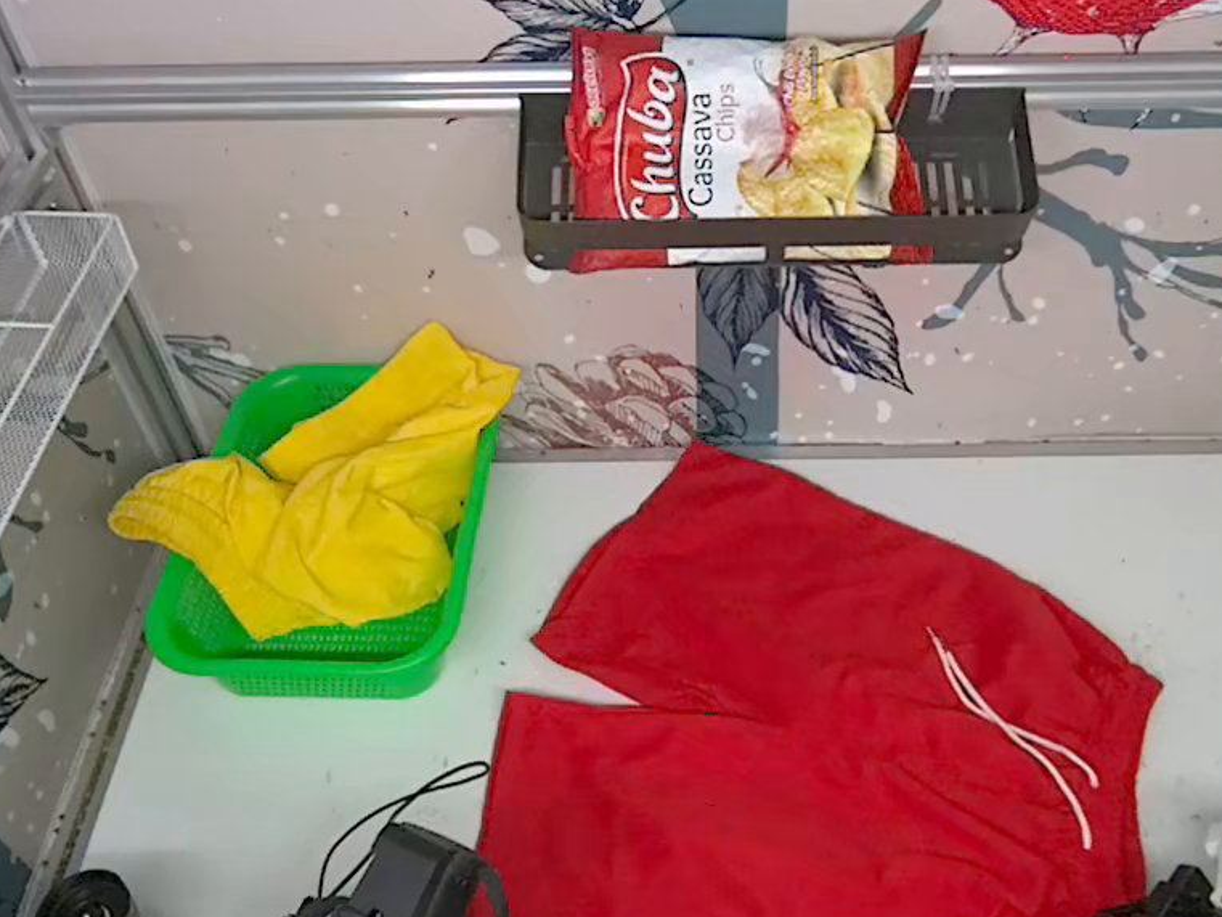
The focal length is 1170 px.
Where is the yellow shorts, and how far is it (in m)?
(349, 511), 1.061 m
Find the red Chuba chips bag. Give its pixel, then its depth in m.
(659, 126), 0.890 m
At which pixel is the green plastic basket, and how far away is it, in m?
(191, 630), 1.020 m
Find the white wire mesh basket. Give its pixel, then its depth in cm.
(36, 288), 93.1 cm
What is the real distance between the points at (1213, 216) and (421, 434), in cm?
76.4
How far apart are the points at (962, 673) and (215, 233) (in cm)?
79.2
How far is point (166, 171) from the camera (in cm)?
101.9
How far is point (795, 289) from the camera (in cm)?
114.2
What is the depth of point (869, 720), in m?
0.988
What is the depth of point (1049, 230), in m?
1.085
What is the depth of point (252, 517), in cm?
105.8
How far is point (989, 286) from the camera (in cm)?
113.6
